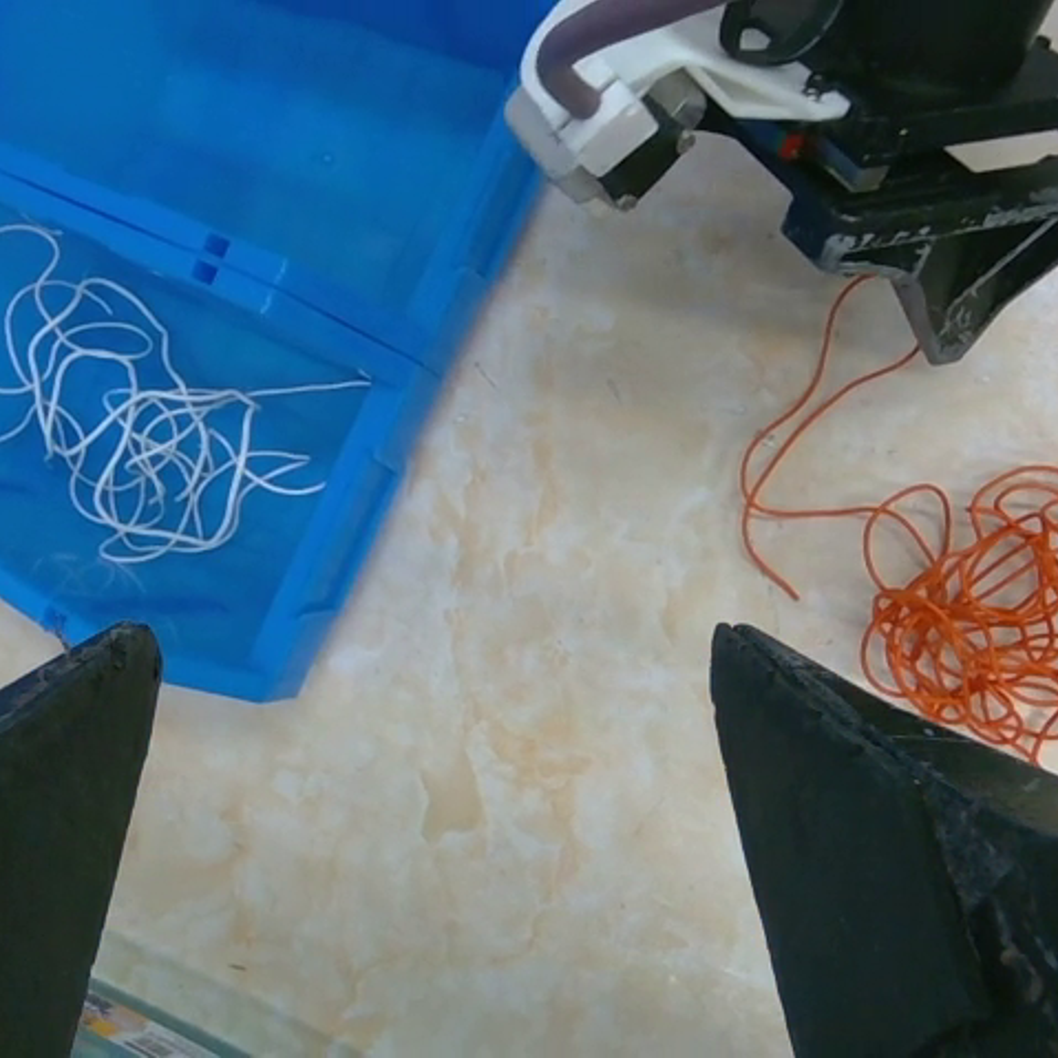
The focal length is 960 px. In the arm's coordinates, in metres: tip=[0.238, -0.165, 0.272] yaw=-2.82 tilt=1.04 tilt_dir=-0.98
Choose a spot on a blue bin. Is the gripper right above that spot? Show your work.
Blue bin: pixel (261, 157)
Where the gripper would land: (701, 644)
Error right in the picture ≈ -0.202 m
Error up in the picture ≈ 0.239 m
Picture right, in the arm's axes = (cos(yaw), sin(yaw)) = (cos(-2.82), sin(-2.82)) = (-0.949, -0.316)
Picture up, in the arm's axes = (-sin(yaw), cos(yaw)) = (0.316, -0.949)
Move = error right * picture right + error up * picture up = -0.202 * (-0.949, -0.316) + 0.239 * (0.316, -0.949) = (0.267, -0.163) m
Target = tip + move = (0.238, -0.165) + (0.267, -0.163) = (0.505, -0.328) m
Distance to move = sqrt(0.267^2 + (-0.163)^2) = 0.313 m
Lined up (within 0.02 m)? 0.313 >= 0.02, so no
